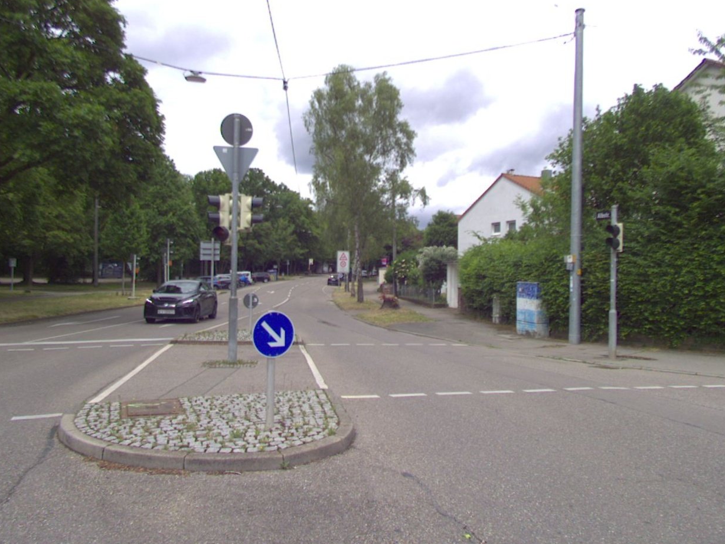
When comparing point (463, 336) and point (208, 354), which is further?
point (463, 336)

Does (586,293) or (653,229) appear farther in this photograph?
(586,293)

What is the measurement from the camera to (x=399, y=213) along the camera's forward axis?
3403 cm

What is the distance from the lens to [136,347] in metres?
14.2

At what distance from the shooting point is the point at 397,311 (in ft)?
82.7

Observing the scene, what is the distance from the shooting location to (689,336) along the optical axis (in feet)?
49.2

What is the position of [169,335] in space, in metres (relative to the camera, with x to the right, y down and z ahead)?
(-5.96, 1.90, 17.81)

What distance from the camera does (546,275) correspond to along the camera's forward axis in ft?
59.9

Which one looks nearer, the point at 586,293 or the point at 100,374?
the point at 100,374

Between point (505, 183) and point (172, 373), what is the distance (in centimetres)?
4256

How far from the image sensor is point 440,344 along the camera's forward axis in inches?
684

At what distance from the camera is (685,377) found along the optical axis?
11.7 m

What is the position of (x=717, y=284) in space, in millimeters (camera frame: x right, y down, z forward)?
(8159, 277, 14085)

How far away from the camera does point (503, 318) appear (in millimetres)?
21282

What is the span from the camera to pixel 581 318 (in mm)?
16830

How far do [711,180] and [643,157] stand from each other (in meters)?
2.43

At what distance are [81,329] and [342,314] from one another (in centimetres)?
1456

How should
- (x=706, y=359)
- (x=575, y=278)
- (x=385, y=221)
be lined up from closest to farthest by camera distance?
1. (x=706, y=359)
2. (x=575, y=278)
3. (x=385, y=221)

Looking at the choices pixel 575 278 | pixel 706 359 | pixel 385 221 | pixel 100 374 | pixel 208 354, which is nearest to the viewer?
pixel 100 374

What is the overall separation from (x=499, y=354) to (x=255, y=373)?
733cm

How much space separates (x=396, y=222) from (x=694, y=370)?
23.0 m

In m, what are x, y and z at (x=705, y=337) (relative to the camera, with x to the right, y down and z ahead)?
(8.28, 1.54, 14.78)

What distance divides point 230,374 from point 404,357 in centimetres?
479
